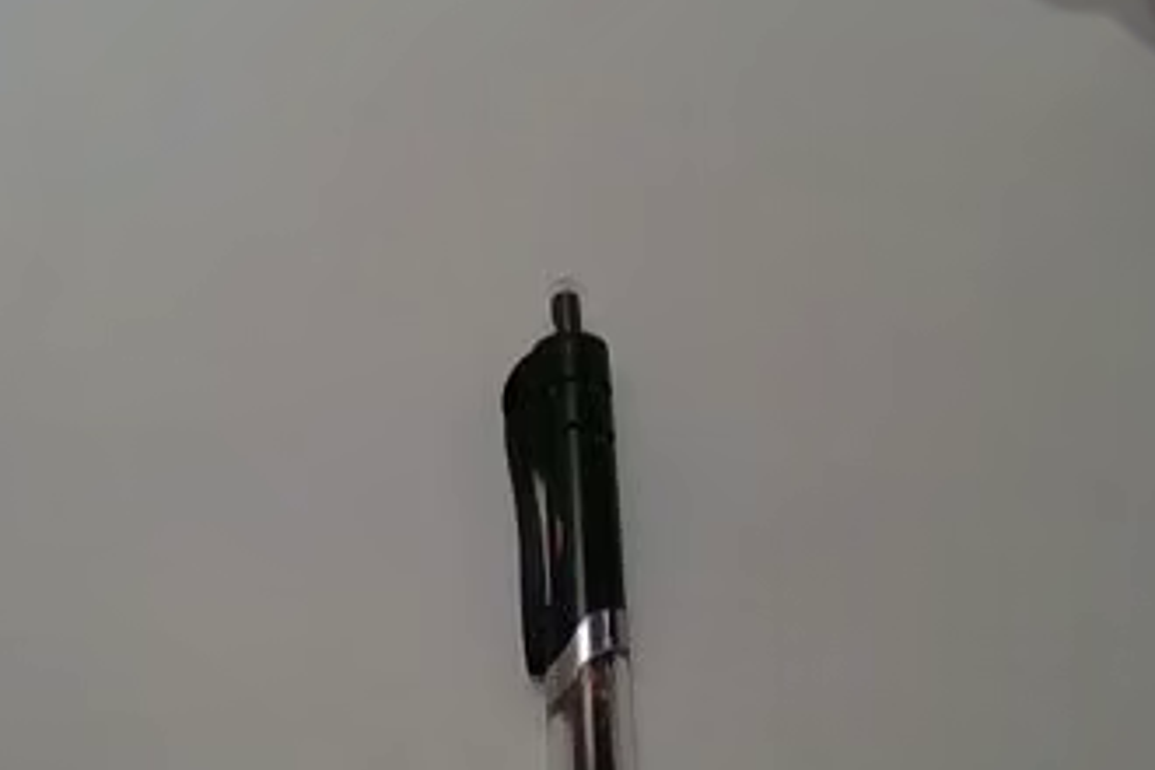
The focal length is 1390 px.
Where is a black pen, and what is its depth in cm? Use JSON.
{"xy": [558, 386], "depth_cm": 20.0}
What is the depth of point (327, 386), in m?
0.210
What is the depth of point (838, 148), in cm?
22.2
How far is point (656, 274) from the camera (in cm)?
21.5
